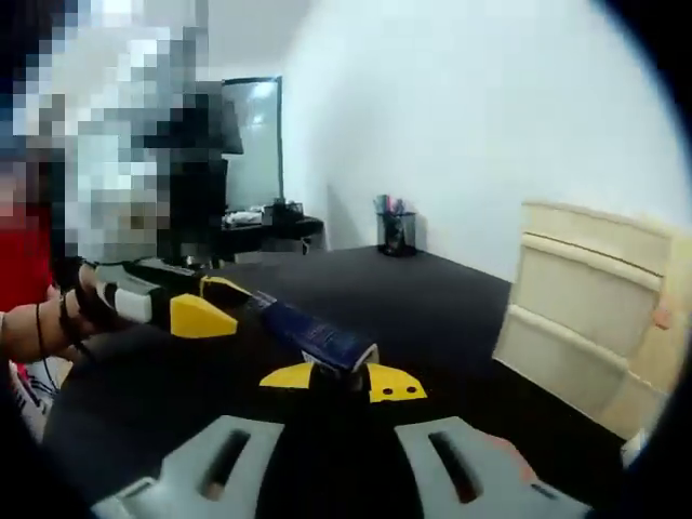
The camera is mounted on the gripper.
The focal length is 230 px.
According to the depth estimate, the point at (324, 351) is five inches from the camera.
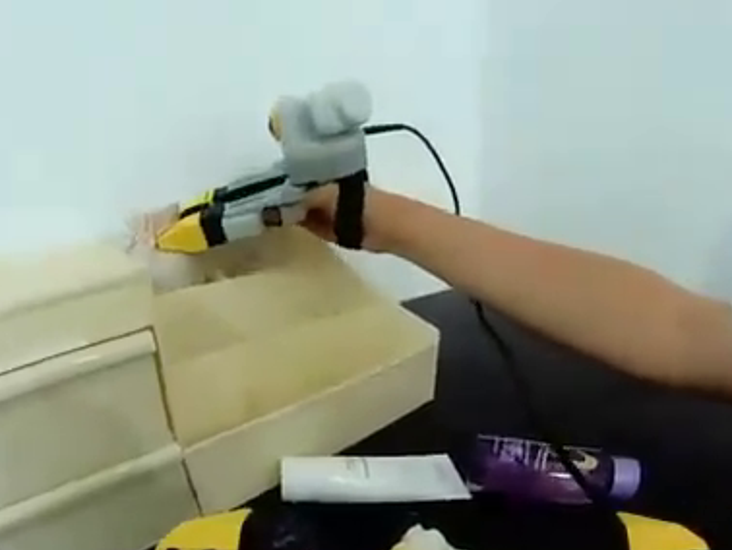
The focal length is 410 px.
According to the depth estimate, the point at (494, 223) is twenty-seven inches from the camera.
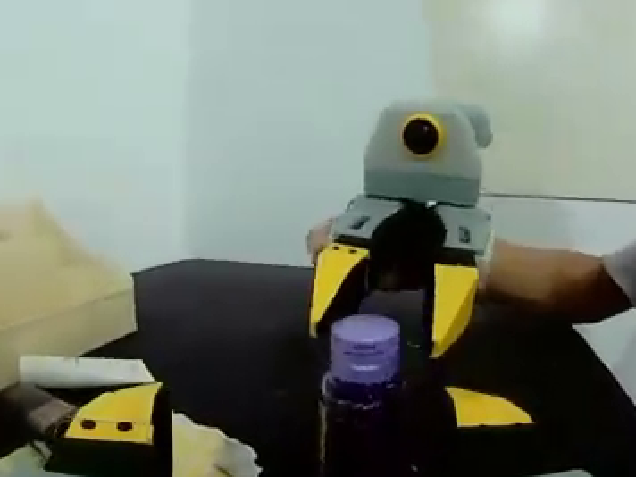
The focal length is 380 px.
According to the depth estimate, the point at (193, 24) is twenty-nine inches from the camera.
